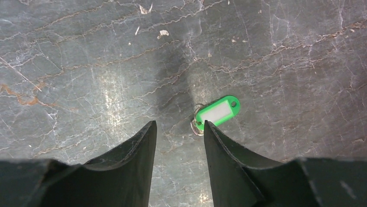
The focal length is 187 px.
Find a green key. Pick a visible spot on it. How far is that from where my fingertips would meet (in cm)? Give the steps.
Where the fingertips would meet: at (180, 125), depth ≈ 14.9 cm
Green key: at (217, 112), depth ≈ 18.2 cm
Forward = object depth - fingertip depth = 18.2 - 14.9 = 3.3 cm
Right of the fingertips ≈ 3.6 cm
Down from the fingertips ≈ -0.9 cm
Distance = √(forward² + right² + down²) = √(3.3² + 3.6² + (-0.9)²) = 5.0 cm
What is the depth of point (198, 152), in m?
0.197
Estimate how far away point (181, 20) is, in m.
0.164
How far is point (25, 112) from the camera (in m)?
0.170
